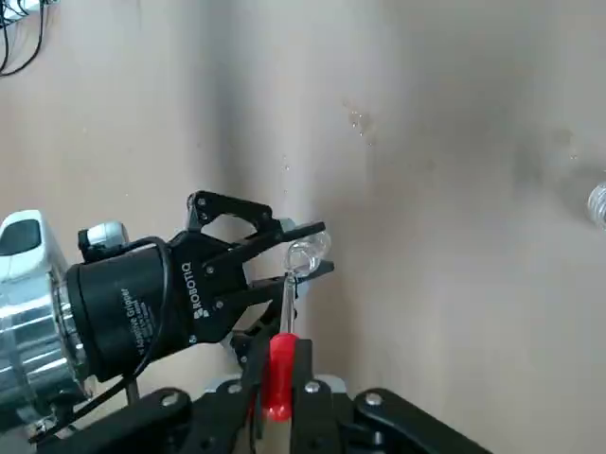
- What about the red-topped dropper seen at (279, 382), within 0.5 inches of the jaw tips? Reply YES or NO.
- NO
